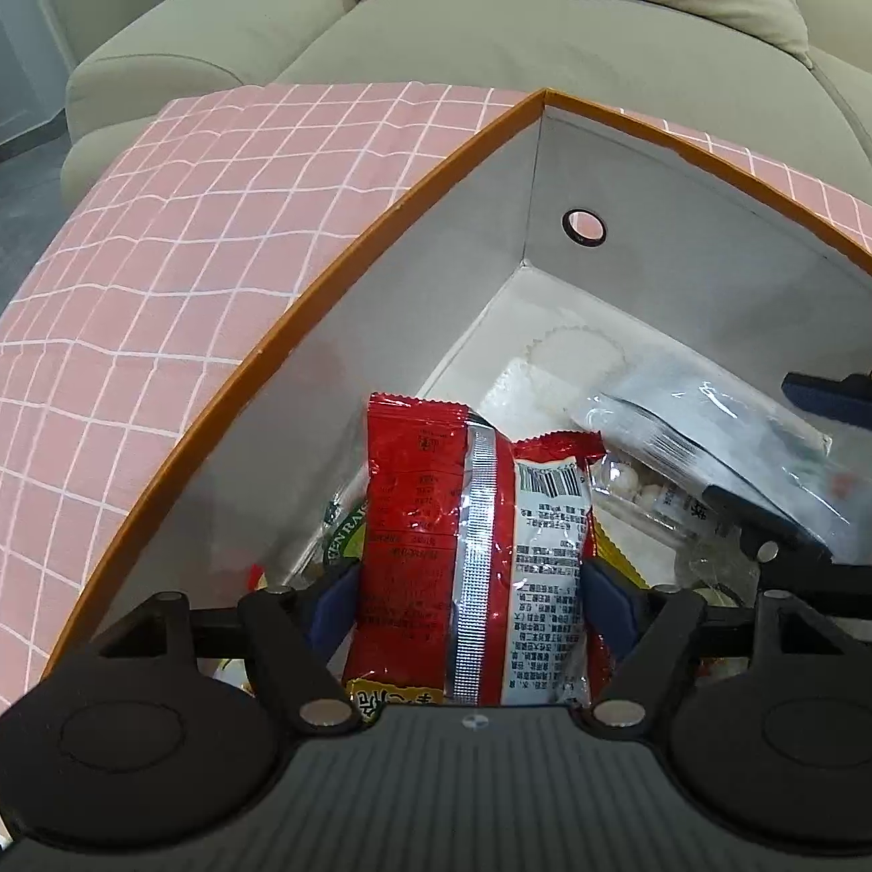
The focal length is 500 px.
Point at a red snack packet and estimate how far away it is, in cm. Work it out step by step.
Position in the image: (477, 540)
Endpoints: (363, 553), (577, 572)
Apparent size = sqrt((577 - 363)^2 + (572 - 553)^2) = 215 px
Actual size: about 6.1 cm
Distance from the camera = focal length * actual size / apparent size = 500 * 6.1 / 215 = 14.2 cm
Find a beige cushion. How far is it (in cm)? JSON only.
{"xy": [648, 59], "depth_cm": 38.8}
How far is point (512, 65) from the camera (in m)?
0.375
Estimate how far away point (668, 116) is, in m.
0.352
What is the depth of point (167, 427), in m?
0.224
